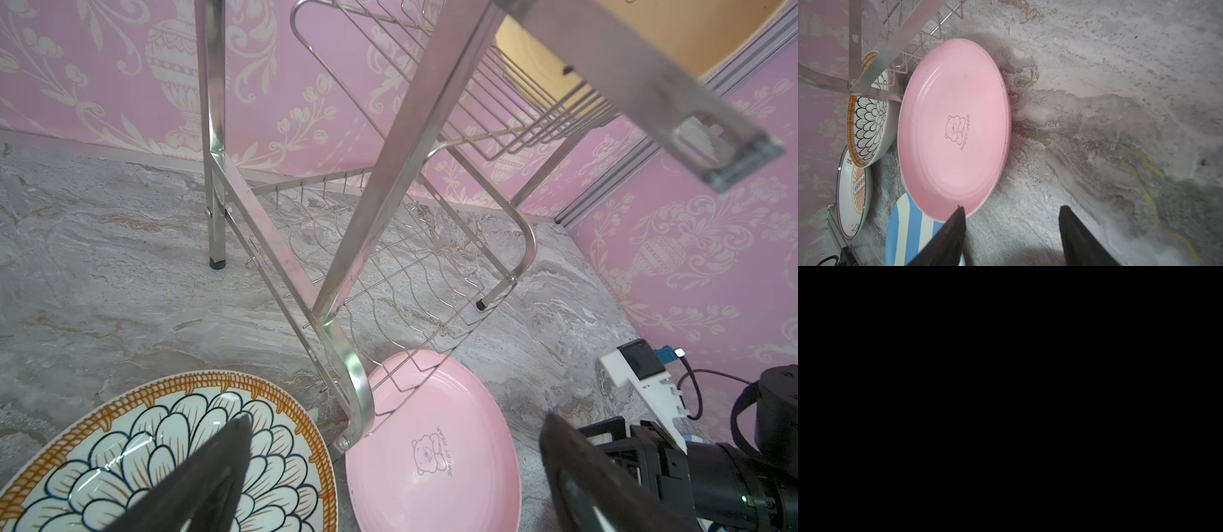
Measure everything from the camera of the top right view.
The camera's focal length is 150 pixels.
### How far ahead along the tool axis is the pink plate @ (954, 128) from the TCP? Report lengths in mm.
126

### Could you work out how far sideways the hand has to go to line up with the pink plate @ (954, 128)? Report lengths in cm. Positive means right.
-8

